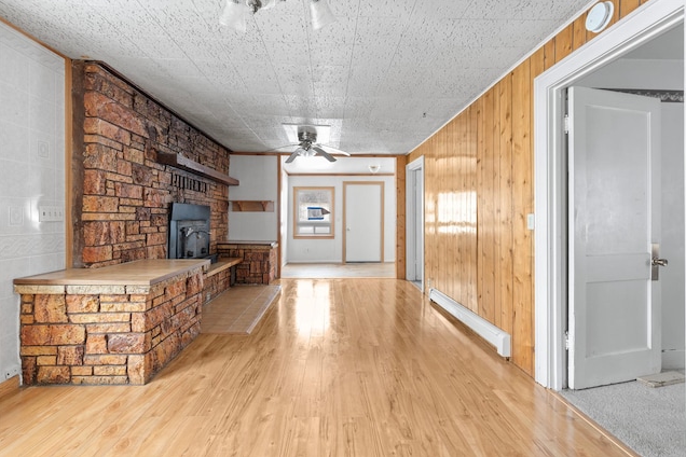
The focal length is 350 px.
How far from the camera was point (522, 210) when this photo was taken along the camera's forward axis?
8.20 feet

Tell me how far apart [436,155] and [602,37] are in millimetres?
2868

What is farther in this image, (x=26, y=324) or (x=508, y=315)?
(x=508, y=315)

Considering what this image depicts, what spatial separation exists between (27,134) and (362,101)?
2.60 m

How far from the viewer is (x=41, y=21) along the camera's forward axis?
2082 mm

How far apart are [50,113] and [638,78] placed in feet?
13.6

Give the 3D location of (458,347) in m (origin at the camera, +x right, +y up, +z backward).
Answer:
(0.97, -1.00, -2.95)

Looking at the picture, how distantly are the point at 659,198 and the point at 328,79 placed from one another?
2.49 m

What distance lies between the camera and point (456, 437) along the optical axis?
5.64 feet

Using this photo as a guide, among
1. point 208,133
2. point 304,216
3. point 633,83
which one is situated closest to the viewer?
point 633,83

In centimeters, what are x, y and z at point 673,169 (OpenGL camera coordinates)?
(248, 44, -264)

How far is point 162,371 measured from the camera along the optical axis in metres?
2.46

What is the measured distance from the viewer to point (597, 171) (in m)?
2.21

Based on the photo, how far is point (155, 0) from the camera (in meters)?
1.88

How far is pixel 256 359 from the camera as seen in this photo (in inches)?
105

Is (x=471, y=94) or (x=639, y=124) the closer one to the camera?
(x=639, y=124)

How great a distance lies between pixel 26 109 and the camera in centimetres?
224

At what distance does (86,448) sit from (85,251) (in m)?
1.49

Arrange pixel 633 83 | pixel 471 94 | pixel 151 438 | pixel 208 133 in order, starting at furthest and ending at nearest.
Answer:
pixel 208 133
pixel 471 94
pixel 633 83
pixel 151 438

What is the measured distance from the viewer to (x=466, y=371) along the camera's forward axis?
8.13 feet

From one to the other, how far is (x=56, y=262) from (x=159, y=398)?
1281 mm

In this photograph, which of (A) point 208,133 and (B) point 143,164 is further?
(A) point 208,133

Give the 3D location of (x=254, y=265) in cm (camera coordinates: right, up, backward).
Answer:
(-142, -59, -563)
